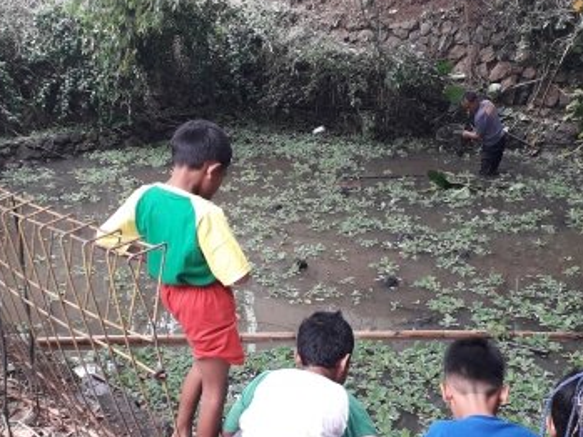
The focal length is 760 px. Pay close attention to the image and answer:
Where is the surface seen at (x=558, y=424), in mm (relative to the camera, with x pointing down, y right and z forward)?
(672, 870, 2481)

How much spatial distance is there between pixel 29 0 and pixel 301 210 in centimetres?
679

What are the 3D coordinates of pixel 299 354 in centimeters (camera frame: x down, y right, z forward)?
(45, 3, 252)

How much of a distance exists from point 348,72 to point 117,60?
3.31m

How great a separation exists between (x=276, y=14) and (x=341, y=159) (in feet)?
12.5

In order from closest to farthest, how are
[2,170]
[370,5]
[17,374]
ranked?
[17,374] → [2,170] → [370,5]

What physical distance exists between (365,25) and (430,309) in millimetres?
8074

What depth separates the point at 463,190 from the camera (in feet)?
27.3

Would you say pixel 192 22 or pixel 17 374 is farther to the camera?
pixel 192 22

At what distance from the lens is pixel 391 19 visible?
12407mm

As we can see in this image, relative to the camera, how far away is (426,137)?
36.4 feet

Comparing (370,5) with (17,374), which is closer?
(17,374)

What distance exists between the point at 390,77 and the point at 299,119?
5.87 ft

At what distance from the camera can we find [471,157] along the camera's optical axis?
1031cm

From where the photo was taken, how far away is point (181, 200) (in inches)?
99.8

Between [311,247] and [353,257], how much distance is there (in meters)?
0.42

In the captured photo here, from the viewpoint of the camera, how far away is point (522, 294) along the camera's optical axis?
5.59 m

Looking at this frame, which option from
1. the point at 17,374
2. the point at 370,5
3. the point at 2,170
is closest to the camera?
the point at 17,374

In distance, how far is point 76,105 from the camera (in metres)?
11.5

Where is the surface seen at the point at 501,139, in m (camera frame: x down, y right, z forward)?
(-0.93, 2.47, 8.97)

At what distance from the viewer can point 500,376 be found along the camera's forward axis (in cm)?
238

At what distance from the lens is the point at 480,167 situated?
9.54 m

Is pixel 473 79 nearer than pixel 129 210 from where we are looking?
No
